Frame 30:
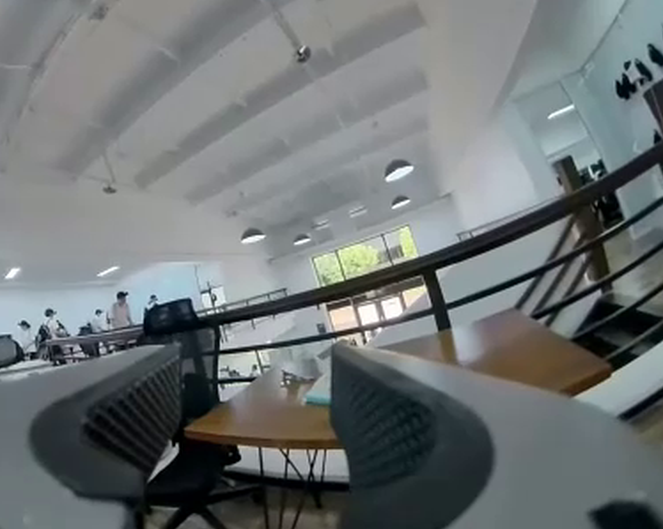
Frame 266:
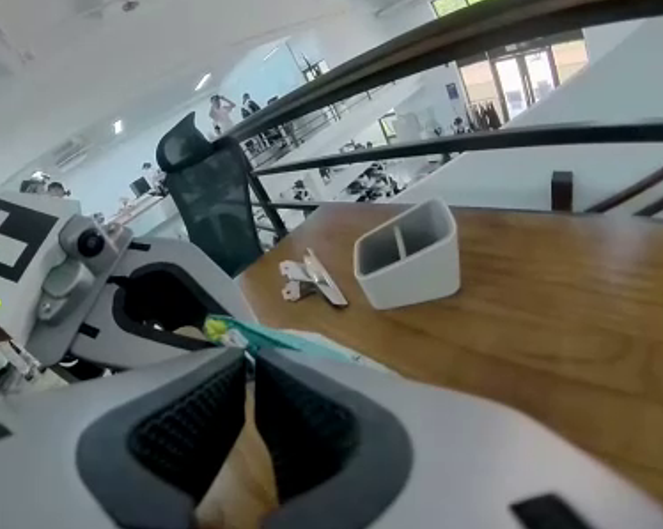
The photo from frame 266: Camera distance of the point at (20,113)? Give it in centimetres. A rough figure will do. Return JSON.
{"answer_cm": 157}
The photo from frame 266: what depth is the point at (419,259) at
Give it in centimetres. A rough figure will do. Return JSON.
{"answer_cm": 29}
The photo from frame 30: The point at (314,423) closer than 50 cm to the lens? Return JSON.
{"answer": false}
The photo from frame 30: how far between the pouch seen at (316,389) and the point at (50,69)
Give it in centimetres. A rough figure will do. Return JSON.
{"answer_cm": 306}
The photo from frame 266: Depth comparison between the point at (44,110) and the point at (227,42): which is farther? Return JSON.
{"answer": "point at (227,42)"}
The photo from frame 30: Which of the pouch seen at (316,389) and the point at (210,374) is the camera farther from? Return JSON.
{"answer": "point at (210,374)"}
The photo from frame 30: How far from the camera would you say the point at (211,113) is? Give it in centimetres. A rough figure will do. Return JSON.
{"answer_cm": 323}
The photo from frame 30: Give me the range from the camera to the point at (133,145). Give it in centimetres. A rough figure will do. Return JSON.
{"answer_cm": 304}
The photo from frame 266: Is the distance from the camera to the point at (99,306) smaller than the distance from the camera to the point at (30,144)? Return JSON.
{"answer": true}
